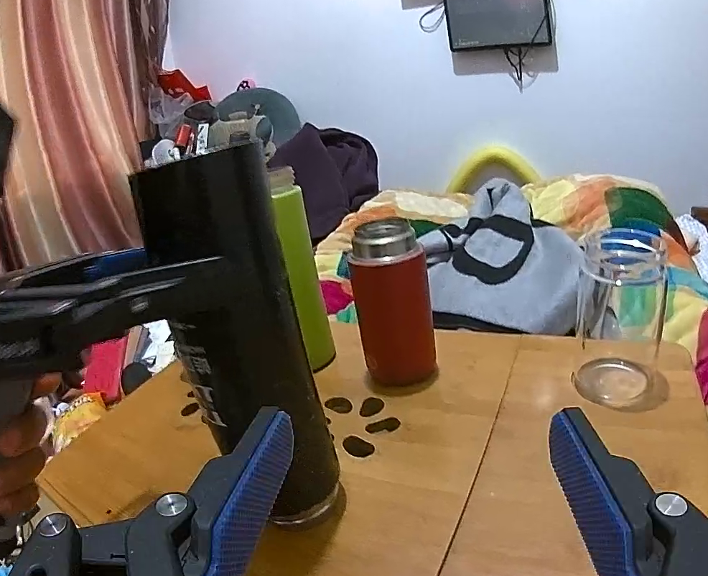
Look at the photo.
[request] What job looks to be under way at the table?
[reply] Handling bottles with grippers
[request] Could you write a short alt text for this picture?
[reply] A gripper holds a tall black cylinder over a wooden table with other bottles on it, in front of a bed with a bright patterned cover.
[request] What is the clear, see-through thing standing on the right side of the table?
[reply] It is an open, empty glass or clear plastic container, like a jar or bottle without its lid.
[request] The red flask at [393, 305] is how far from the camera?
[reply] About 32.8 cm
